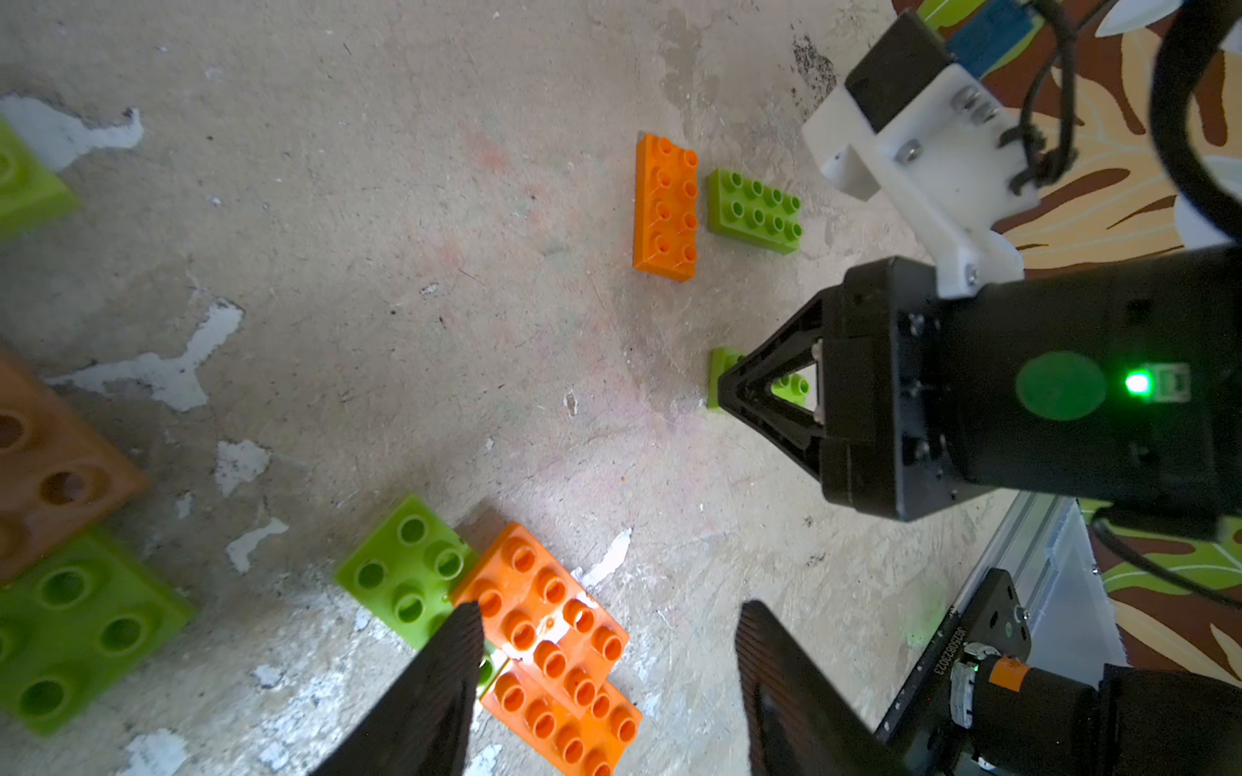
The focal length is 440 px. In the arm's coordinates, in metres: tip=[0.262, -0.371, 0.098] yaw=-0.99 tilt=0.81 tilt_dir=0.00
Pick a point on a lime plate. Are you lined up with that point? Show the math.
Lime plate: pixel (755, 208)
Going straight down, the gripper lands at: (524, 568)
Error right in the picture ~ 0.131 m
Error up in the picture ~ 0.167 m
Picture right, in the arm's axes = (cos(yaw), sin(yaw)) = (cos(-0.99), sin(-0.99)) = (0.549, -0.836)
Picture up, in the arm's axes = (-sin(yaw), cos(yaw)) = (0.836, 0.549)
Move = error right * picture right + error up * picture up = 0.131 * (0.549, -0.836) + 0.167 * (0.836, 0.549) = (0.212, -0.018) m
Goal = tip + move = (0.262, -0.371) + (0.212, -0.018) = (0.474, -0.389) m
Distance to move = sqrt(0.212**2 + (-0.018)**2) = 0.213 m
Lined up (within 0.02 m)? 0.213 >= 0.02, so no
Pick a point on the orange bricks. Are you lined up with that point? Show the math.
Orange bricks: pixel (551, 625)
Going straight down, the gripper lands at: (524, 568)
Error right in the picture ~ 0.012 m
Error up in the picture ~ -0.020 m
Picture right, in the arm's axes = (cos(yaw), sin(yaw)) = (cos(-0.99), sin(-0.99)) = (0.549, -0.836)
Picture up, in the arm's axes = (-sin(yaw), cos(yaw)) = (0.836, 0.549)
Move = error right * picture right + error up * picture up = 0.012 * (0.549, -0.836) + (-0.020) * (0.836, 0.549) = (-0.010, -0.021) m
Goal = tip + move = (0.262, -0.371) + (-0.010, -0.021) = (0.252, -0.392) m
Distance to move = sqrt((-0.010)**2 + (-0.021)**2) = 0.023 m
Lined up (within 0.02 m)? 0.023 >= 0.02, so no
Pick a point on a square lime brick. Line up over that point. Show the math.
Square lime brick: pixel (402, 570)
Going straight down, the gripper lands at: (524, 568)
Error right in the picture ~ -0.037 m
Error up in the picture ~ 0.002 m
Picture right, in the arm's axes = (cos(yaw), sin(yaw)) = (cos(-0.99), sin(-0.99)) = (0.549, -0.836)
Picture up, in the arm's axes = (-sin(yaw), cos(yaw)) = (0.836, 0.549)
Move = error right * picture right + error up * picture up = -0.037 * (0.549, -0.836) + 0.002 * (0.836, 0.549) = (-0.019, 0.032) m
Goal = tip + move = (0.262, -0.371) + (-0.019, 0.032) = (0.243, -0.339) m
Distance to move = sqrt((-0.019)**2 + 0.032**2) = 0.037 m
Lined up already (within 0.02 m)? 0.037 >= 0.02, so no
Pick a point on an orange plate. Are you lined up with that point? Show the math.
Orange plate: pixel (664, 208)
Going straight down, the gripper lands at: (524, 568)
Error right in the picture ~ 0.066 m
Error up in the picture ~ 0.147 m
Picture right, in the arm's axes = (cos(yaw), sin(yaw)) = (cos(-0.99), sin(-0.99)) = (0.549, -0.836)
Picture up, in the arm's axes = (-sin(yaw), cos(yaw)) = (0.836, 0.549)
Move = error right * picture right + error up * picture up = 0.066 * (0.549, -0.836) + 0.147 * (0.836, 0.549) = (0.159, 0.026) m
Goal = tip + move = (0.262, -0.371) + (0.159, 0.026) = (0.421, -0.345) m
Distance to move = sqrt(0.159**2 + 0.026**2) = 0.161 m
Lined up (within 0.02 m)? 0.161 >= 0.02, so no
